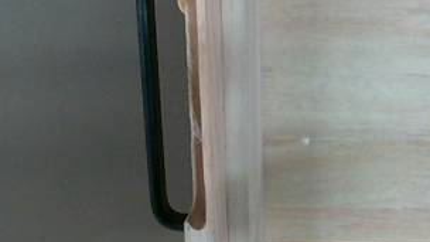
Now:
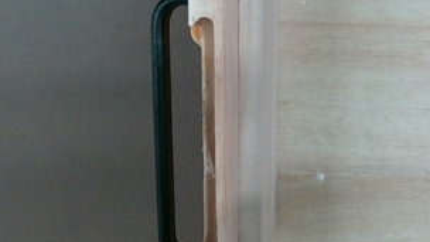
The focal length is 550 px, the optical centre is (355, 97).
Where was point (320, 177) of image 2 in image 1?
[305, 141]
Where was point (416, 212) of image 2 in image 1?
[398, 174]
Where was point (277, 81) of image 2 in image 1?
[262, 49]
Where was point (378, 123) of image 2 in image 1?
[360, 89]
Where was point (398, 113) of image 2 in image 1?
[379, 79]
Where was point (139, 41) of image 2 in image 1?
[126, 12]
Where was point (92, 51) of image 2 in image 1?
[80, 23]
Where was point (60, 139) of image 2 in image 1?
[51, 110]
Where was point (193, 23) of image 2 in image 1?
out of view
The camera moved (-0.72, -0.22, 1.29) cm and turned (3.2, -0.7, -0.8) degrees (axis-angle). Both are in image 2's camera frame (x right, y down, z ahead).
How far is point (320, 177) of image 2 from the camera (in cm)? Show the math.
In image 1: (305, 141)
Lens distortion: small
Corrected for the turn = (305, 141) rotated by (-3.2, 0.7, 0.8) degrees = (311, 171)
Shift in x = 311 - 320 = -9 px, too small to triangulate
Depth ~ 38.2 cm
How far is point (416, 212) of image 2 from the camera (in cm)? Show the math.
In image 1: (398, 174)
Lens distortion: small
Corrected for the turn = (398, 174) rotated by (-3.2, 0.7, 0.8) degrees = (404, 206)
Shift in x = 404 - 416 = -12 px
Pixels from centre = 404 - 355 = 49 px
Depth = (focal length * move right - pixels from centre * move ahead) / shift = (550 * (-0.72) - 49 * 1.29) / (-12) = (-396 - 63.21) / (-12) = -459.21 / (-12) = 38.3 cm
